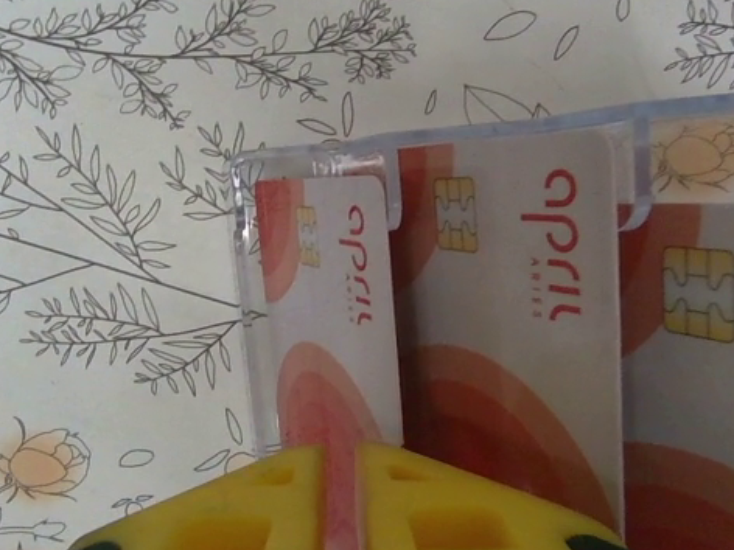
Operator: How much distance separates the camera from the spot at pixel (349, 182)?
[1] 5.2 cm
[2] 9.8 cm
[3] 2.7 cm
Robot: [2] 9.8 cm
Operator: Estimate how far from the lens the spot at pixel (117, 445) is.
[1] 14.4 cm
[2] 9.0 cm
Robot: [1] 14.4 cm
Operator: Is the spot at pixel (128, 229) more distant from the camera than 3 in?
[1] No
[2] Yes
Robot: [2] Yes
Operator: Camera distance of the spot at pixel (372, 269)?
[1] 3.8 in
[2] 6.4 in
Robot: [1] 3.8 in
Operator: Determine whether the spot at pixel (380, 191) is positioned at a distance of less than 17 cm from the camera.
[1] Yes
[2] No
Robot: [1] Yes
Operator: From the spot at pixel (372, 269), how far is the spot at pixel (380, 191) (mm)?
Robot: 13 mm.
